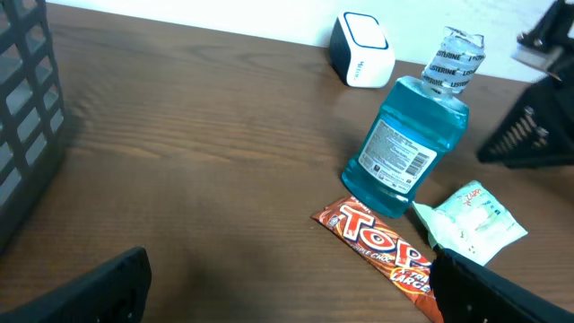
How far is the grey basket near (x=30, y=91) beyond where the jaws currently end, along the gripper axis? A rough figure will do. Answer in a sentence.
Along where the gripper points, the separation between its tips and the grey basket is 5 in.
How far is the red candy bar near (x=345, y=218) beyond where the jaws currently end, along the gripper axis? A rough figure will do. Answer in a sentence.
Along where the gripper points, the separation between its tips and the red candy bar is 6 in.
How far is the bottle beyond where the jaws currently end, along the gripper axis? A rough figure will do. Answer in a sentence.
Along where the gripper points, the separation between its tips and the bottle is 6 in.
Need to align with the grey basket: what's my horizontal and vertical correction? A rough figure will do. Answer in a sentence.
Depth aside, aligning with the grey basket needs a move of 7 in to the left and 1 in up.
Which direction, left or right, aligns the end effector with the bottle? Answer in a sentence.
Relative to the end effector, the bottle falls on the right.
How far left/right must the TCP travel to sit in line with the red candy bar? A rough figure will do. Answer in a sentence.
Compared with the fingertips, the red candy bar sits off to the side by 2 in to the right.
